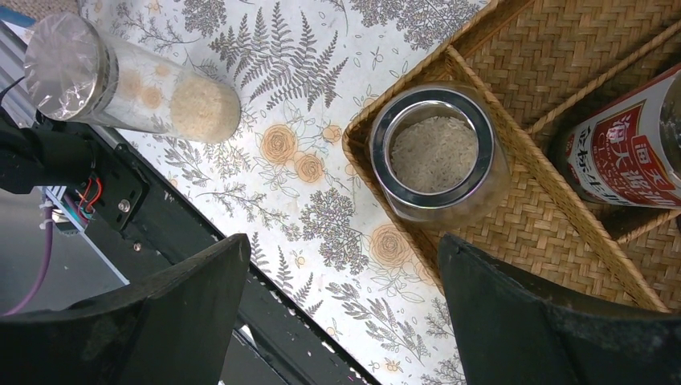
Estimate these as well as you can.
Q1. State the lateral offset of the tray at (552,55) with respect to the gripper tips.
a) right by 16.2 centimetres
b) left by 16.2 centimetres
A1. a)

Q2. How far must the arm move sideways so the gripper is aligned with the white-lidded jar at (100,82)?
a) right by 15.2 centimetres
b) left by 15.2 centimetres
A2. b)

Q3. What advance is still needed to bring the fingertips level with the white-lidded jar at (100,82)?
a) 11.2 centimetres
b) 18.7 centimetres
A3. a)

